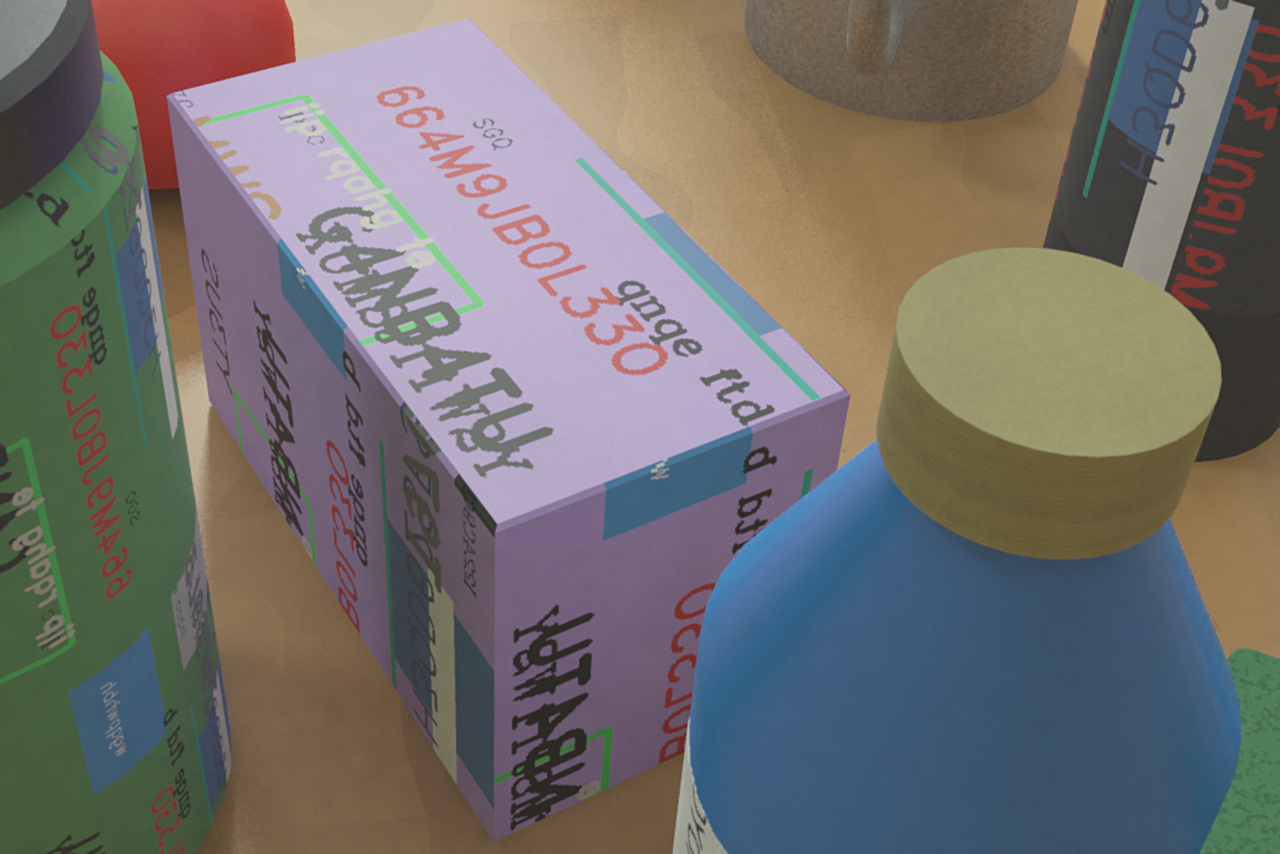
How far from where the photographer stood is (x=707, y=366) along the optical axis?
0.282m

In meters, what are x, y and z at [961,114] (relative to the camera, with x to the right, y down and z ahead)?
(0.084, -0.082, 0.476)

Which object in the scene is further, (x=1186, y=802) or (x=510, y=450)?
(x=510, y=450)

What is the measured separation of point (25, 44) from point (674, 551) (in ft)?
0.407

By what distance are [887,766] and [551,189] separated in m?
0.160

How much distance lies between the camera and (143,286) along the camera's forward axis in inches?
9.07

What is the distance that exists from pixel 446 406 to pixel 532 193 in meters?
0.056

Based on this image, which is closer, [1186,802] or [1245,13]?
[1186,802]

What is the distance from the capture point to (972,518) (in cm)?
16.6

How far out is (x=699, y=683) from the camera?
0.198 metres

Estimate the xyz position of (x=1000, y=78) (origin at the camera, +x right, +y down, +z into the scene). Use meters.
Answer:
(0.094, -0.091, 0.472)

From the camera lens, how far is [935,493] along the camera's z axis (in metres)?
0.167

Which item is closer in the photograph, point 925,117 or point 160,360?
point 160,360

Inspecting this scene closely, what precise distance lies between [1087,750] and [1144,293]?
0.146 ft

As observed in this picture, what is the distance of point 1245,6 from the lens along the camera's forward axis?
31.6 cm

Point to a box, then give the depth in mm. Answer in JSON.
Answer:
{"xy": [489, 399], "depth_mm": 273}

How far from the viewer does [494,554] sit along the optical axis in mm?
257

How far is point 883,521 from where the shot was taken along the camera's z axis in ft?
0.582
